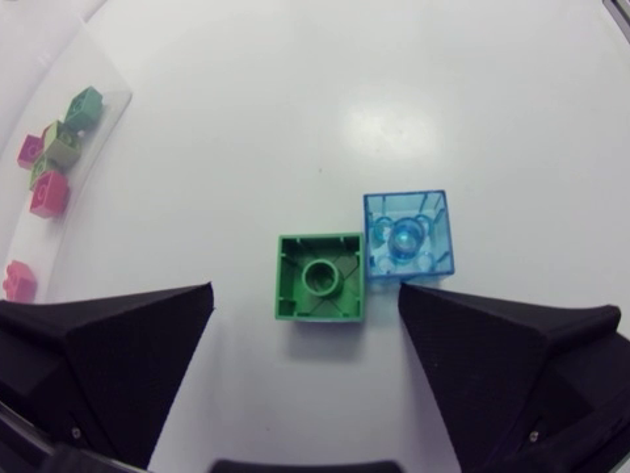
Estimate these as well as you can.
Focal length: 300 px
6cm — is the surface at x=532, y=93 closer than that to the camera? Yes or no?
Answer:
no
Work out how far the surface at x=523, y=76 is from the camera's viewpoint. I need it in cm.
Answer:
13.1
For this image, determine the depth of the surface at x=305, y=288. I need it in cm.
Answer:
11.7
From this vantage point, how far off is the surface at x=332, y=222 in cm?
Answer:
13.3
